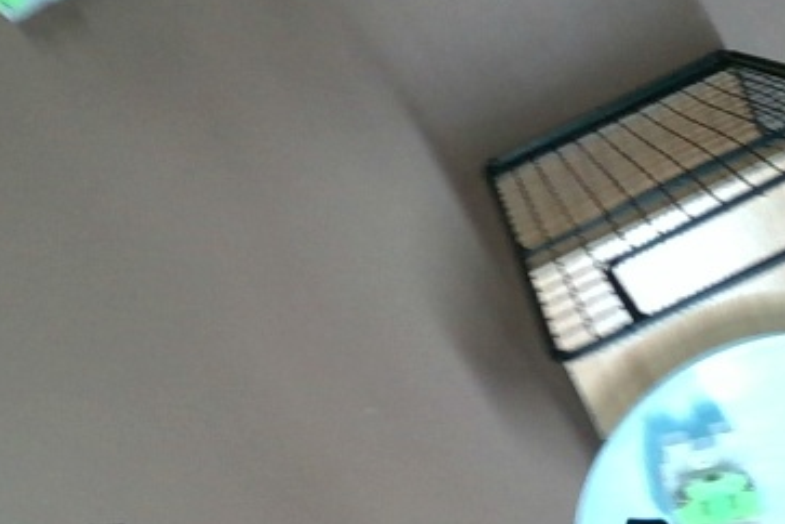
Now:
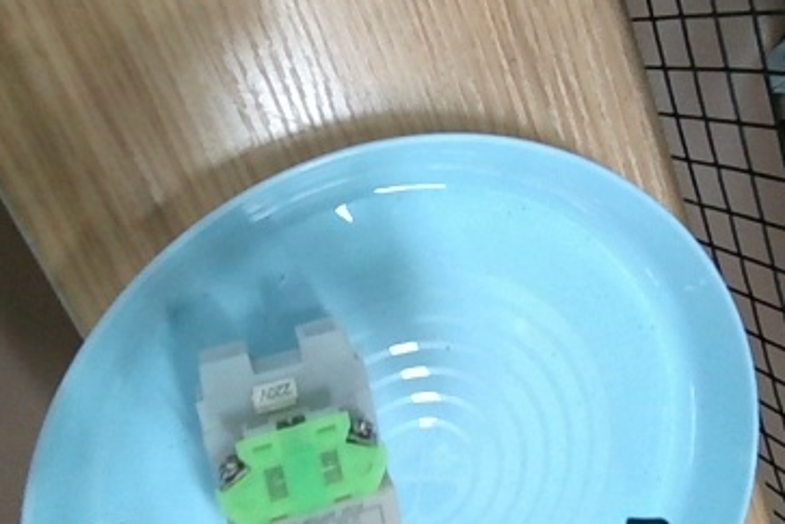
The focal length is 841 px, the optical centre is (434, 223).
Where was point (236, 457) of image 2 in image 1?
[684, 494]
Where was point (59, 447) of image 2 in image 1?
[597, 483]
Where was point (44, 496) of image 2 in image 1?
[590, 506]
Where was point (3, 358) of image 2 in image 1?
[472, 387]
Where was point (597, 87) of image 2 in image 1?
out of view
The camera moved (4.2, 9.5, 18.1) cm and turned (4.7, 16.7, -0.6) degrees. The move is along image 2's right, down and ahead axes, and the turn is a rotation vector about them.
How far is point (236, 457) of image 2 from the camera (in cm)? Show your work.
In image 1: (684, 494)
Lens distortion: small
With the camera's turn undone = (684, 494) rotated by (-4.7, -16.7, 0.6) degrees = (432, 561)
Shift in x = 432 - 236 = 196 px
Pixels from centre = 432 - 434 = -2 px
Depth = (focal length * move right - pixels from centre * move ahead) / shift = (841 * 4.2 - (-2) * 18.1) / 196 = (3532.2 - (-36.2)) / 196 = 3568.4 / 196 = 18.2 cm
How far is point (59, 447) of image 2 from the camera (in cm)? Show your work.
In image 1: (597, 483)
Lens distortion: small
With the camera's turn undone = (597, 483) rotated by (-4.7, -16.7, 0.6) degrees = (347, 558)
Shift in x = 347 - 59 = 288 px
Pixels from centre = 347 - 434 = -87 px
Depth = (focal length * move right - pixels from centre * move ahead) / shift = (841 * 4.2 - (-87) * 18.1) / 288 = (3532.2 - (-1574.7)) / 288 = 5106.9 / 288 = 17.7 cm
